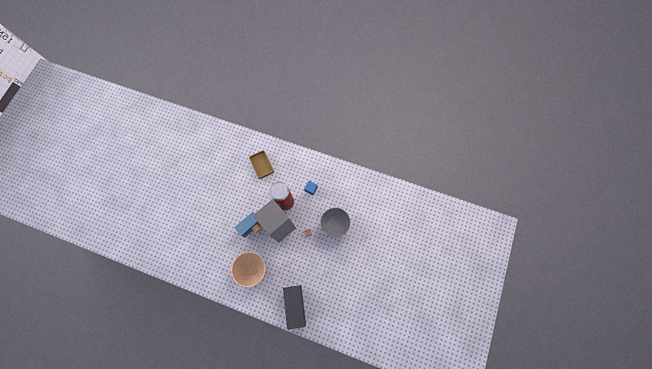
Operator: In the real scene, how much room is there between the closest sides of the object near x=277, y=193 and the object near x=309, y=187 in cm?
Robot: 4.0
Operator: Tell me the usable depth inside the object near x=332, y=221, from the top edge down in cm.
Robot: 4.0
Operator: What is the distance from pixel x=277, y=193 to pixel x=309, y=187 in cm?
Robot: 13.7
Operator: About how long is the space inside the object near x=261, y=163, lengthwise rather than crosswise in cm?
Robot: 7.4
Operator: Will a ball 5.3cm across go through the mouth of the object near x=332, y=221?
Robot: Yes.
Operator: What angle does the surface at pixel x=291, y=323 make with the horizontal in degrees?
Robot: 0
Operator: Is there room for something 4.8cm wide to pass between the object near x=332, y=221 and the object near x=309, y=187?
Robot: Yes.
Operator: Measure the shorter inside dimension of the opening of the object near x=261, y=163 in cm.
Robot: 4.8
